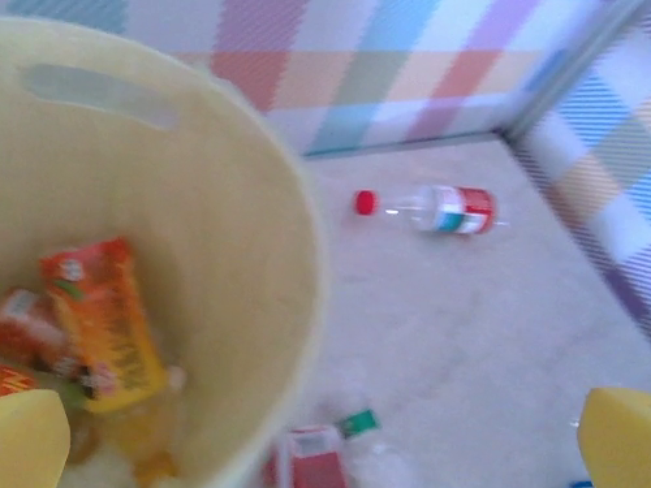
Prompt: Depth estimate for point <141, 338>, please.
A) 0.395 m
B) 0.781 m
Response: A) 0.395 m

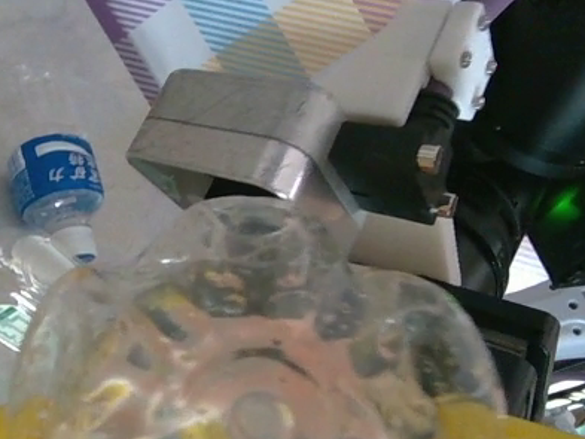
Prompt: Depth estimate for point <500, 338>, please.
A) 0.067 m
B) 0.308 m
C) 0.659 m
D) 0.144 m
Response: D) 0.144 m

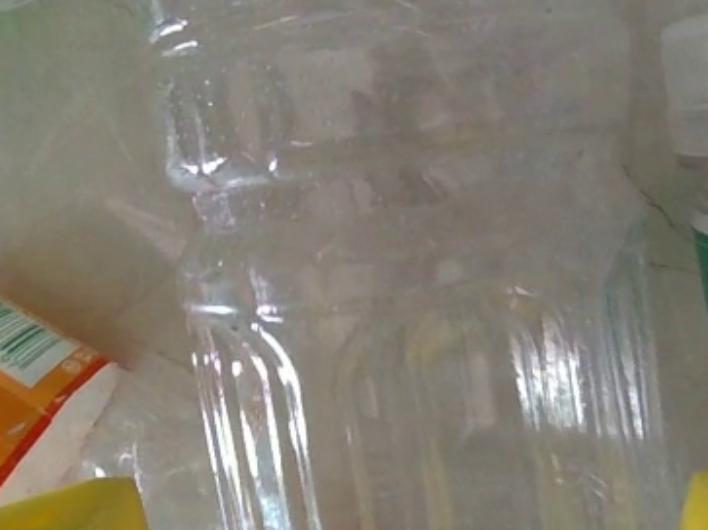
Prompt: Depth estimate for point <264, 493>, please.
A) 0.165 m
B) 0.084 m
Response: A) 0.165 m

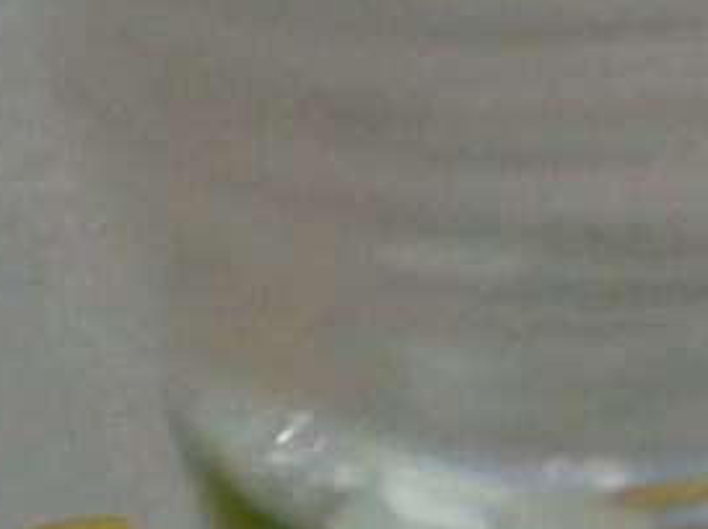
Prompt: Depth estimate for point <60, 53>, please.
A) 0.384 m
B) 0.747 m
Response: A) 0.384 m

